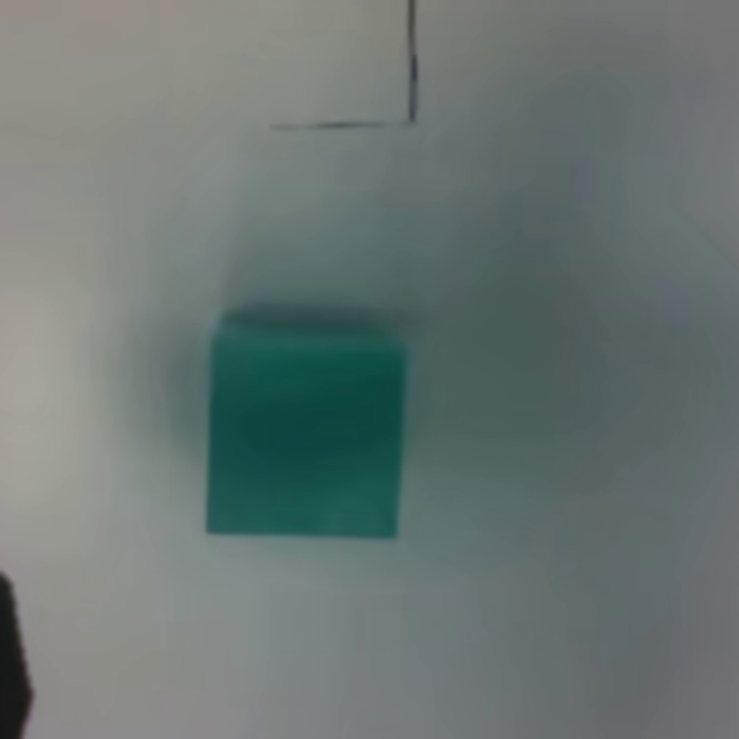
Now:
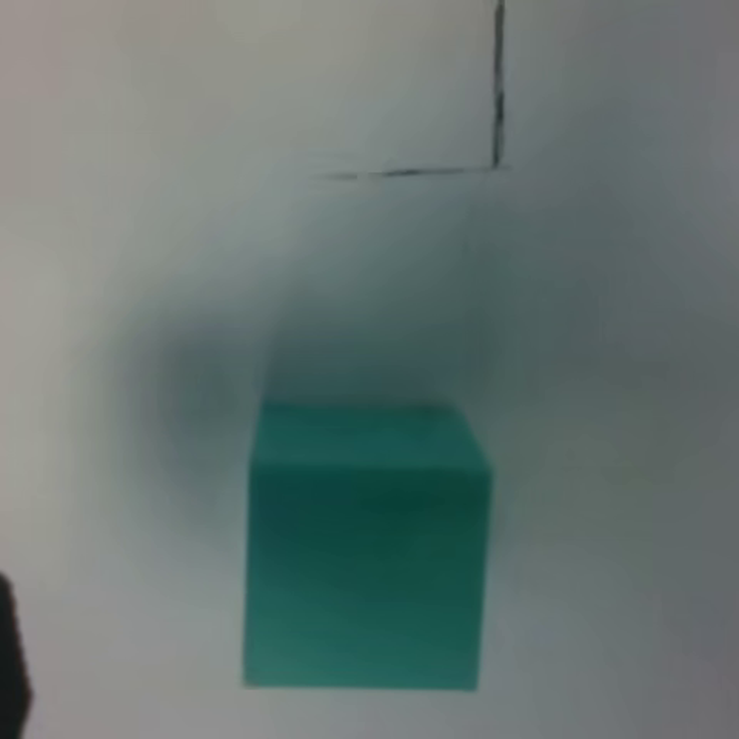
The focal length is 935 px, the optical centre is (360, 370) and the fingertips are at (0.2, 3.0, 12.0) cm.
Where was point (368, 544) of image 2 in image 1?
[308, 410]
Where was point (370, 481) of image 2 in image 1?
[309, 360]
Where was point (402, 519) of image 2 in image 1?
[334, 391]
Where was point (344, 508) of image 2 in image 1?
[288, 381]
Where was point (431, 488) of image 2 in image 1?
[357, 367]
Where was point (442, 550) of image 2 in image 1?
[366, 415]
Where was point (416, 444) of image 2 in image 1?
[346, 340]
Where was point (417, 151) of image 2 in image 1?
[347, 106]
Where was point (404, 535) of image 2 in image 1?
[335, 403]
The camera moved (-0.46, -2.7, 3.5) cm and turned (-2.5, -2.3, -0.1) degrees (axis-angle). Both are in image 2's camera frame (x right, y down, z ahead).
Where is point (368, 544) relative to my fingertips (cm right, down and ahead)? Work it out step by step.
Same point in image 1: (308, 410)
Lens distortion: small
Corrected for the turn = (308, 410) rotated by (2.5, 2.3, 0.1) degrees = (346, 369)
Shift in y = 369 - 544 = -175 px
Pixels from centre = 369 - 370 = -1 px
Depth = (focal length * move down - pixels from centre * move ahead) / shift = (935 * (-2.7) - (-1) * 3.5) / (-175) = (-2524.5 - (-3.5)) / (-175) = -2521 / (-175) = 14.4 cm
Right of the camera = (x - centre x) * depth / focal length = (368 - 360) * 14.4 / 935 = 0.1 cm
Down from the camera = (y - centre y) * depth / focal length = (544 - 370) * 14.4 / 935 = 2.7 cm
Offset = (right, down, depth) - fingertips = (0.1, 2.7, 14.4) - (0.2, 3.0, 12.0) = (-0.1, -0.3, 2.4) cm
Is that point where the fingertips would close? no
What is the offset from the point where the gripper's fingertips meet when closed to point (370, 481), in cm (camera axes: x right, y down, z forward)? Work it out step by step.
Same point in image 1: (309, 360)
Lens distortion: small
Corrected for the turn = (309, 360) rotated by (2.5, 2.3, 0.1) degrees = (347, 319)
Shift in y = 319 - 481 = -162 px
Pixels from centre = 319 - 370 = -51 px
Depth = (focal length * move down - pixels from centre * move ahead) / shift = (935 * (-2.7) - (-51) * 3.5) / (-162) = (-2524.5 - (-178.5)) / (-162) = -2346 / (-162) = 14.5 cm
Right of the camera = (x - centre x) * depth / focal length = (370 - 360) * 14.5 / 935 = 0.2 cm
Down from the camera = (y - centre y) * depth / focal length = (481 - 370) * 14.5 / 935 = 1.7 cm
Offset = (right, down, depth) - fingertips = (0.2, 1.7, 14.5) - (0.2, 3.0, 12.0) = (0.0, -1.3, 2.5) cm
Is that point where the fingertips would close? no
